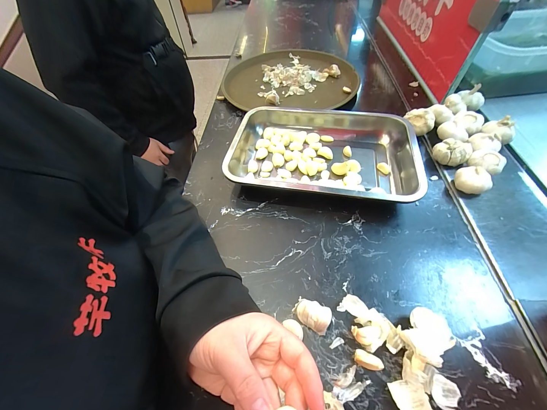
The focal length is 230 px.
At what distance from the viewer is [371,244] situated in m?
0.341

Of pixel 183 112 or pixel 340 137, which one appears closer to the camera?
pixel 340 137

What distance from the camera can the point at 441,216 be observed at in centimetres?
35.8

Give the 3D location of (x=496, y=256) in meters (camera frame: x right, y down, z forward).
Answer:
(0.297, 0.069, 0.313)

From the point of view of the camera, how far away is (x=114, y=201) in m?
0.214

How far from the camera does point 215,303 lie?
21.6cm

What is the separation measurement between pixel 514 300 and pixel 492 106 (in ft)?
1.302

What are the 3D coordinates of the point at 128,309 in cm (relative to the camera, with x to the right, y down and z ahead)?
(-11.7, 8.5, 18.9)

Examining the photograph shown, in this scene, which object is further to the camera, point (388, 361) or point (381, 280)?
point (381, 280)

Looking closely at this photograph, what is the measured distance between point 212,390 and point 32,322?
0.147 meters

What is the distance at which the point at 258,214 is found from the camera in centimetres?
38.1

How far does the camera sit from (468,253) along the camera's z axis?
321mm

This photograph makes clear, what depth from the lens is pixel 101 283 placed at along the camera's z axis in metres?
0.173

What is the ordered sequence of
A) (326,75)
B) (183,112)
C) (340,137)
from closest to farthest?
(340,137) < (326,75) < (183,112)

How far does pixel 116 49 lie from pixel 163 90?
0.528ft

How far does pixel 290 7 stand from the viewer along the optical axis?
0.622 meters

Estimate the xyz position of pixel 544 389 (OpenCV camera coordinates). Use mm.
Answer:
(268, 182, 232)

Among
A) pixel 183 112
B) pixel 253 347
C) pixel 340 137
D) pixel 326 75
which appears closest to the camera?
pixel 253 347

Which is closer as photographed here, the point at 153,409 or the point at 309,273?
the point at 153,409

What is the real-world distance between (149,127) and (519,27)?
0.953 m

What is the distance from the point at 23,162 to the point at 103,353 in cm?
13.8

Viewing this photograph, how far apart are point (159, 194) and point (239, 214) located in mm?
126

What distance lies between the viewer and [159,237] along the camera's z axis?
0.893 ft
